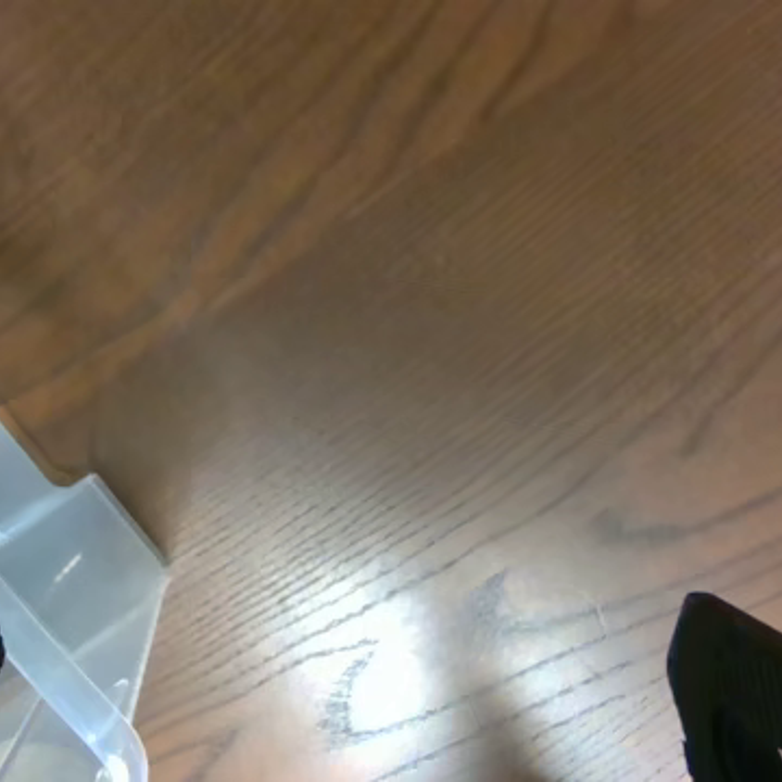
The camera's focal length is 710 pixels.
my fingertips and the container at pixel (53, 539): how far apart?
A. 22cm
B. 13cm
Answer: A
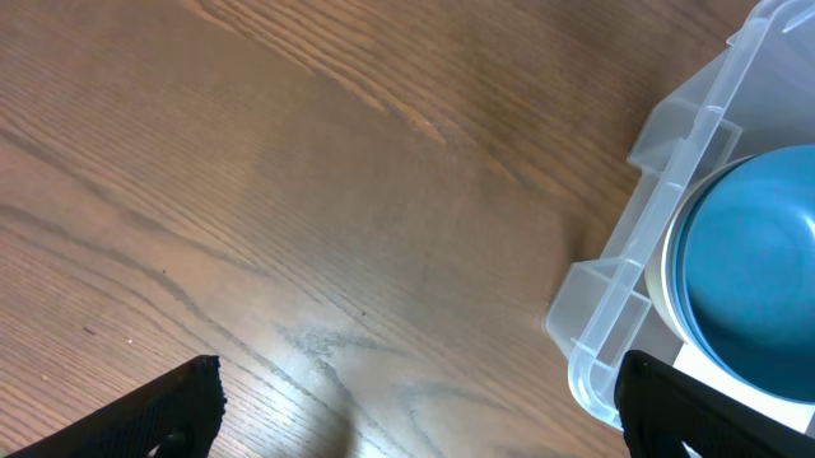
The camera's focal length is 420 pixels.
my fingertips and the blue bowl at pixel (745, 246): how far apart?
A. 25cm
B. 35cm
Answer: B
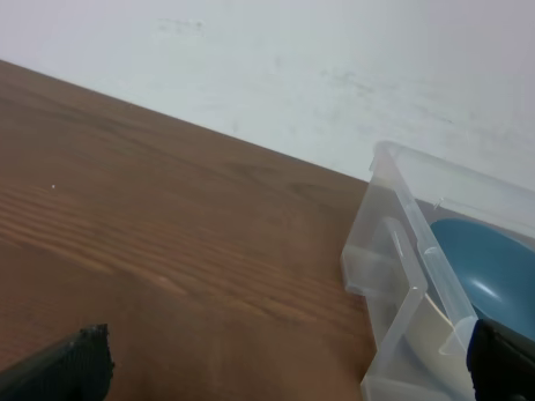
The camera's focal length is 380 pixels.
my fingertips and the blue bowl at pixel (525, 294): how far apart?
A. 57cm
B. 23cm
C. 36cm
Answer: C
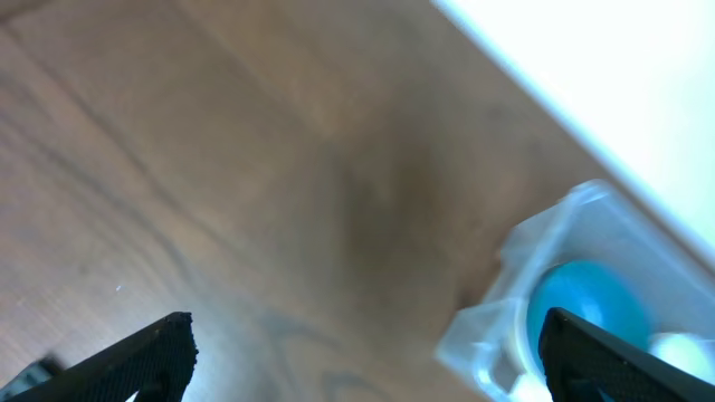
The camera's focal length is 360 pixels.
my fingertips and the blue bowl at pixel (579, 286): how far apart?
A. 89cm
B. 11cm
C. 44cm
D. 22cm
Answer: C
